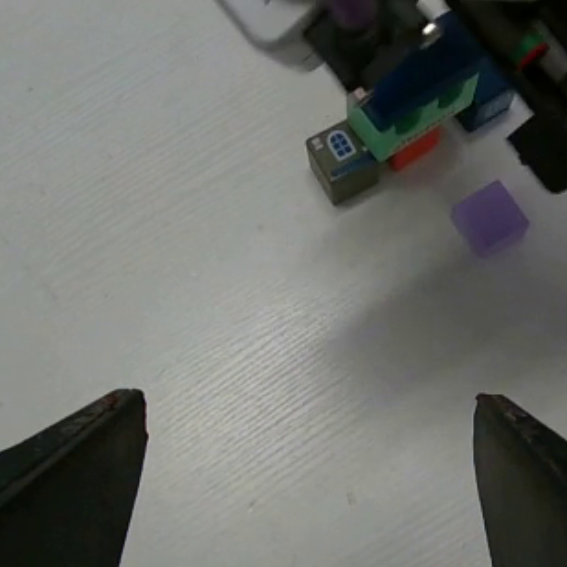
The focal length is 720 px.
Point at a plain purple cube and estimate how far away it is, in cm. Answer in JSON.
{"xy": [489, 219], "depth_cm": 37.4}
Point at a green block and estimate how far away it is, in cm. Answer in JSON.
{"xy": [457, 100], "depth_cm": 35.6}
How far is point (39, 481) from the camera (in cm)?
9.8
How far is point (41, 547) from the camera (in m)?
0.099
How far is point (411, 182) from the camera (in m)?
0.396
